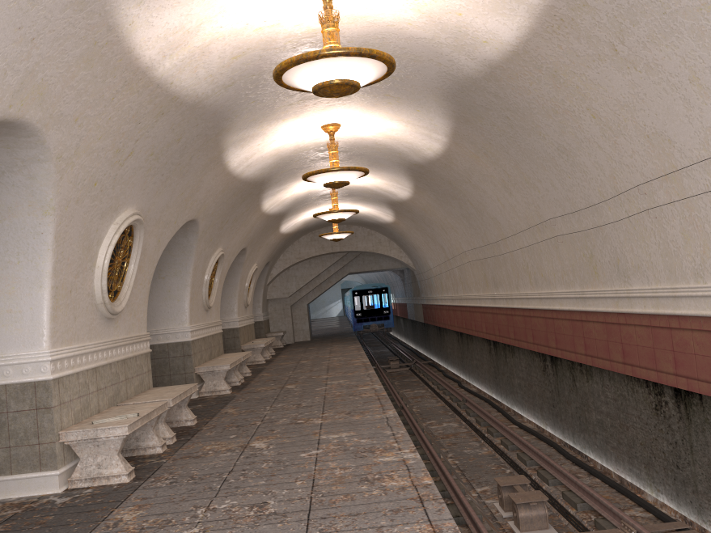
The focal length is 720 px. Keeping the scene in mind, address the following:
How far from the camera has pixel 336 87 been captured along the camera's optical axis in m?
5.69

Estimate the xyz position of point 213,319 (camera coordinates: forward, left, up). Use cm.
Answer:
(1477, 291, -108)

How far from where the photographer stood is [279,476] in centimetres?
600

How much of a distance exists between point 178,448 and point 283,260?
17.3 m

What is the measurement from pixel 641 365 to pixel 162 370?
7950mm

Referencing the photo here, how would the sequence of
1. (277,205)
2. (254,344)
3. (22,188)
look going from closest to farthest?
(22,188) → (277,205) → (254,344)

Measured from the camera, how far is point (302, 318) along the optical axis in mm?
27310

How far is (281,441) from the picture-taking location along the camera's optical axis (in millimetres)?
7560

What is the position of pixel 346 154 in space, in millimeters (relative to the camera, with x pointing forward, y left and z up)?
(12857, 160, 2023)

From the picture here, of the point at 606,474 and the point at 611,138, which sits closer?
the point at 611,138

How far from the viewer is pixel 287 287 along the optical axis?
2580cm

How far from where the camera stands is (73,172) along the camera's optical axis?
6.08 meters

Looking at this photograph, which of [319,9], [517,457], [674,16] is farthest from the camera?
[517,457]

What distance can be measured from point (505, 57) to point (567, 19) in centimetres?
121

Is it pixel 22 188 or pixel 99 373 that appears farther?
pixel 99 373

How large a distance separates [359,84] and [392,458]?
125 inches

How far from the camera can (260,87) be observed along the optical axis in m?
8.04

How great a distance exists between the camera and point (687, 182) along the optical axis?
5.72m

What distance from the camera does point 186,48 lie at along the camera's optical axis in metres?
6.13

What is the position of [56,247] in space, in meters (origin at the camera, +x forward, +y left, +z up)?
(6.28, 2.62, 0.17)

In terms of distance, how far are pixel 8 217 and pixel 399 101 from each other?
5053mm

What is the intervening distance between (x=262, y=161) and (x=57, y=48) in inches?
266

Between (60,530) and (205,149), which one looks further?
(205,149)
